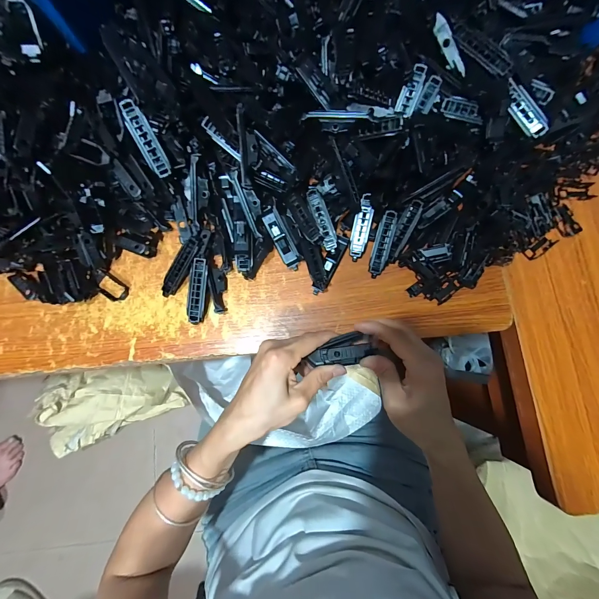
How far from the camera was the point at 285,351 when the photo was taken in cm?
24.6

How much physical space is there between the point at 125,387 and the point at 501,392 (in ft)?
2.652

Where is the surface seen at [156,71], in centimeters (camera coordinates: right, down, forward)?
(-14.2, -22.6, 28.4)

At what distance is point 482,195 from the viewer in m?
0.316

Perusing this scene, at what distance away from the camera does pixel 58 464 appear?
83.5 cm

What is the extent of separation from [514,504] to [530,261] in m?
0.647

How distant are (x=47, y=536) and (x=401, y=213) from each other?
1236 millimetres

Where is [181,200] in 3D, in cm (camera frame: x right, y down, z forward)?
(-13.8, -11.6, 33.4)

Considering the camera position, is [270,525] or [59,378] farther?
[59,378]

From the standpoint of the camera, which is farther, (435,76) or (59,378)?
(59,378)

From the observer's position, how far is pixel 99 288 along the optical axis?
350mm

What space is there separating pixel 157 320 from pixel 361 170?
0.297 m

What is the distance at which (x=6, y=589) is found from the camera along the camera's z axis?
0.768 m

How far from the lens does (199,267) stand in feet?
1.092

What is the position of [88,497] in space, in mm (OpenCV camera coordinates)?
(-619, 583, 841)

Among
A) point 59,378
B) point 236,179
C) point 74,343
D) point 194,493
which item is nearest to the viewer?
point 194,493

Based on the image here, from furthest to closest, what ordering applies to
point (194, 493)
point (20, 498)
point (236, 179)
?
point (20, 498)
point (236, 179)
point (194, 493)

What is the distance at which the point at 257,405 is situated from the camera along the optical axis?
241 mm

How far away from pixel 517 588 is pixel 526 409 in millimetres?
168

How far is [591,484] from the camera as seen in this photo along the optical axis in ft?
1.005

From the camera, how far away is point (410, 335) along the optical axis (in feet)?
0.852

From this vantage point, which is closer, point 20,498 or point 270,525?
point 270,525

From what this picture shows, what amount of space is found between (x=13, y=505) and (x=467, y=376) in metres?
1.348
